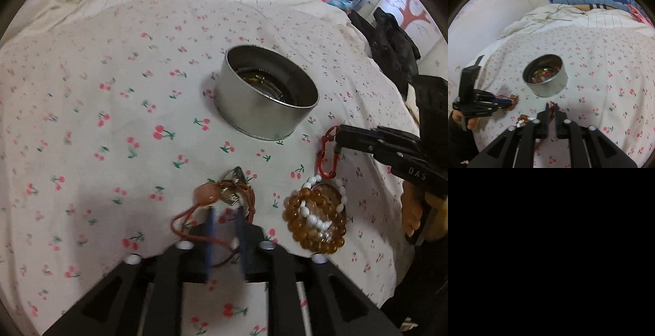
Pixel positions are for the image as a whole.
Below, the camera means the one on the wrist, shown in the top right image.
Query: Range to the spot at pixel <559, 38>?
[A] 31 centimeters
[B] 56 centimeters
[C] 101 centimeters
[D] 17 centimeters
Result: A
Query: For this image, is the camera closer to the spot at pixel <590, 28> or not, when compared with the spot at pixel <570, 117>?
[A] Yes
[B] No
Result: B
Query: What is the distance between the camera and the spot at pixel <506, 37>?
[A] 96 centimeters
[B] 48 centimeters
[C] 24 centimeters
Result: B
Query: For the spot at pixel <496, 102> and the spot at pixel <505, 83>, which is farther from the camera?
[A] the spot at pixel <505, 83>
[B] the spot at pixel <496, 102>
Result: A
